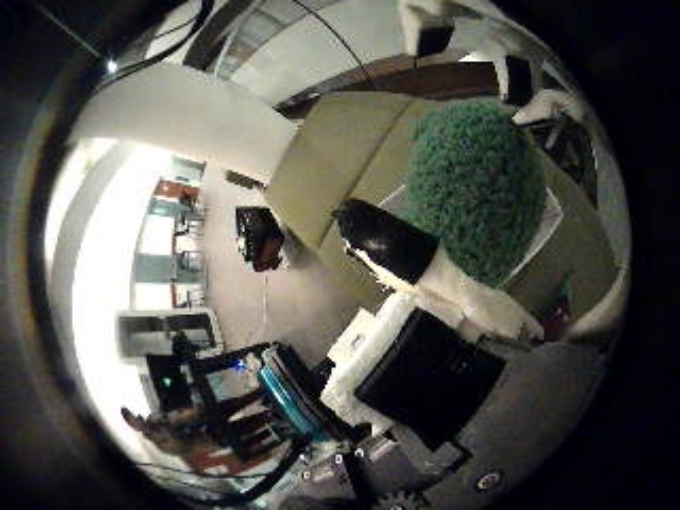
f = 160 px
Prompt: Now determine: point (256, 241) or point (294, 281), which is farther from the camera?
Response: Point (294, 281).

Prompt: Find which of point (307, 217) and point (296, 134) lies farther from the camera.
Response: Point (296, 134).

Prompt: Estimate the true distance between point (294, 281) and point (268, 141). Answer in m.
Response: Approx. 1.089m.

